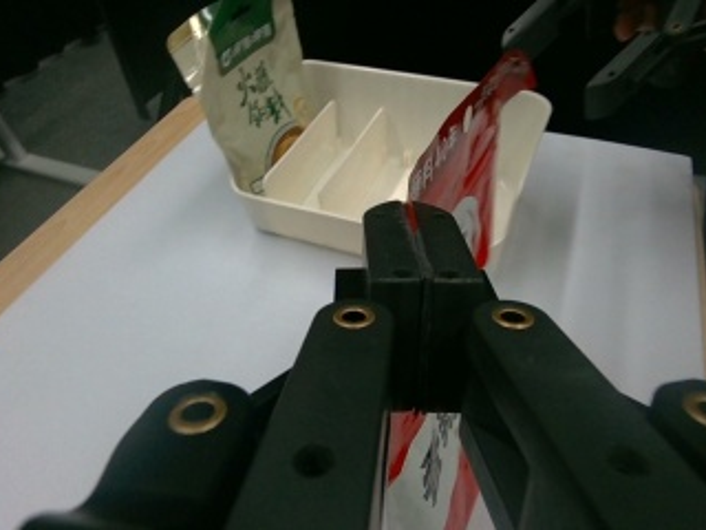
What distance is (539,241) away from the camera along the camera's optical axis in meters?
0.39

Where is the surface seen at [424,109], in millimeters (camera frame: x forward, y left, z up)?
(417, -63, 136)

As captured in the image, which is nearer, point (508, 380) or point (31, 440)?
point (508, 380)

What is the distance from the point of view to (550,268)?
0.37 metres

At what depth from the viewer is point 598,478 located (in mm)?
47

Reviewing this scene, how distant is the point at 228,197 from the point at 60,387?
0.691 ft

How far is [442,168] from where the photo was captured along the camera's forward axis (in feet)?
0.53

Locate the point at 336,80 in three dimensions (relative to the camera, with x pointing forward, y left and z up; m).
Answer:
(0.432, 0.014, 0.166)

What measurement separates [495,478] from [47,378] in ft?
1.19

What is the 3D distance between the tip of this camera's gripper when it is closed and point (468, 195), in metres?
0.07

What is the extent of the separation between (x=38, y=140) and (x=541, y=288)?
6.451 ft

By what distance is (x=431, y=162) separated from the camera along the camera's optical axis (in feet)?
0.53

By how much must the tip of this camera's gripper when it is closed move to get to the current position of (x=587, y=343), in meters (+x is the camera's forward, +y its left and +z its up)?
(0.219, -0.155, -0.059)

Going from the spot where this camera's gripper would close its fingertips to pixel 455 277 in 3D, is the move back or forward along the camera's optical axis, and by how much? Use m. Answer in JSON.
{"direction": "back", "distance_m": 0.019}

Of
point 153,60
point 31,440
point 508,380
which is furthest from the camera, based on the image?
point 153,60

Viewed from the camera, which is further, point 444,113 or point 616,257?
point 444,113

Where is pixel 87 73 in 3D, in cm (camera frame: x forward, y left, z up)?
(210.2, 114.4, 82.4)

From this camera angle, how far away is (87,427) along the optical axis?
1.044 ft

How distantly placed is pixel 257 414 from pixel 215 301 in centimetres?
32.7

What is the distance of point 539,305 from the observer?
1.151 ft

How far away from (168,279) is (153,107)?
1.19 meters

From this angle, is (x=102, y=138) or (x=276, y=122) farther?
(x=102, y=138)

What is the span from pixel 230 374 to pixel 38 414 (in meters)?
0.13

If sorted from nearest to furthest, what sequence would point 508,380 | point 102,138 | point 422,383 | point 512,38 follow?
1. point 508,380
2. point 422,383
3. point 512,38
4. point 102,138

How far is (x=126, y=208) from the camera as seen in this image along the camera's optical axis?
1.519 ft

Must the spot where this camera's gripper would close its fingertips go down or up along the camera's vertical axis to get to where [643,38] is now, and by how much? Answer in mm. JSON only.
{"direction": "up", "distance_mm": 102}

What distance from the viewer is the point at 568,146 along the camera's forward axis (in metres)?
0.47
